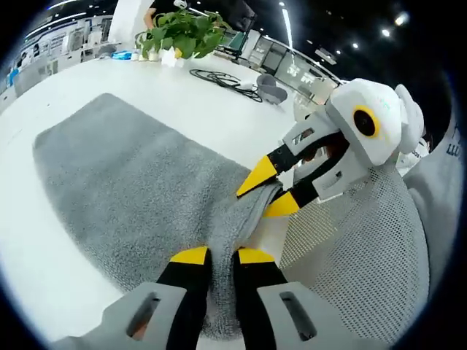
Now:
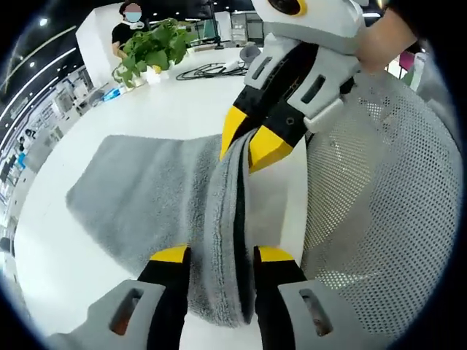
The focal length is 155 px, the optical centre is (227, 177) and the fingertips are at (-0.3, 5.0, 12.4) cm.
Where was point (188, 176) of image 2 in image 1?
[193, 182]
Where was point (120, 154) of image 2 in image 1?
[114, 117]
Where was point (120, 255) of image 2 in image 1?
[85, 242]
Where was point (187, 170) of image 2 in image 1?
[191, 174]
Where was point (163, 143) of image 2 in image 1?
[167, 131]
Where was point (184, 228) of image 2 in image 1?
[182, 236]
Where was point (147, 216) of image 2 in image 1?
[131, 205]
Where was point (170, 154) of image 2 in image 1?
[174, 147]
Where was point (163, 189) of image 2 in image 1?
[157, 180]
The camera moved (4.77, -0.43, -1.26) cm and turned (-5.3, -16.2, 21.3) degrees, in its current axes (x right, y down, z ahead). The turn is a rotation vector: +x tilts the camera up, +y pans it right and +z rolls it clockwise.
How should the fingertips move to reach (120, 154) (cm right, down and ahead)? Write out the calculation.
In image 1: (114, 117)
Lens distortion: too large to triangulate
Estimated depth ~ 22.6 cm
Right of the camera ~ -19.2 cm
Down from the camera ~ -4.2 cm
From the fingertips = (right, down, depth) - fingertips = (-19.2, -4.2, 22.6) - (-0.3, 5.0, 12.4) = (-18.9, -9.2, 10.2) cm
Between the fingers? no
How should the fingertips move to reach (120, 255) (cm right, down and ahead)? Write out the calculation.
In image 1: (85, 242)
Lens distortion: large, but it has little effect on this depth
Without the rotation = (85, 242) rotated by (5.3, 16.2, -21.3) degrees = (176, 248)
Disparity in x = 176 - 120 = 56 px
Pixels from centre = 176 - 227 = -51 px
Depth = (focal length * move right - pixels from centre * move ahead) / disparity = (155 * 4.77 - (-51) * (-1.26)) / 56 = (739.35 - 64.26) / 56 = 675.09 / 56 = 12.1 cm
Right of the camera ~ -11.5 cm
Down from the camera ~ 8.3 cm
From the fingertips = (right, down, depth) - fingertips = (-11.5, 8.3, 12.1) - (-0.3, 5.0, 12.4) = (-11.2, 3.3, -0.3) cm
Between the fingers? no
